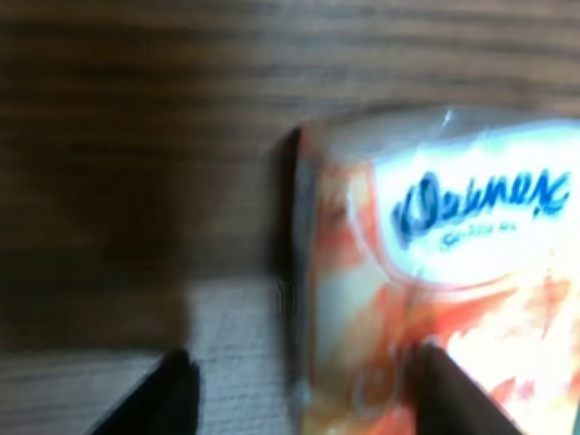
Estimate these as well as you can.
In this image, the depth of the surface at (421, 176) is roughly 76 mm.
The distance between the lens and the surface at (489, 189) is 78 mm.
Taking depth into account, the surface at (421, 176) and the surface at (473, 355) are 33 mm apart.
By my estimate, the surface at (449, 266) is 81 mm from the camera.
In this image, the depth of the surface at (473, 355) is roughly 87 mm.
The image puts the surface at (381, 93) at a depth of 95 mm.
In this image, the depth of the surface at (561, 133) is roughly 78 mm.
The estimated distance from the surface at (178, 135) to the surface at (489, 189) is 52 mm.
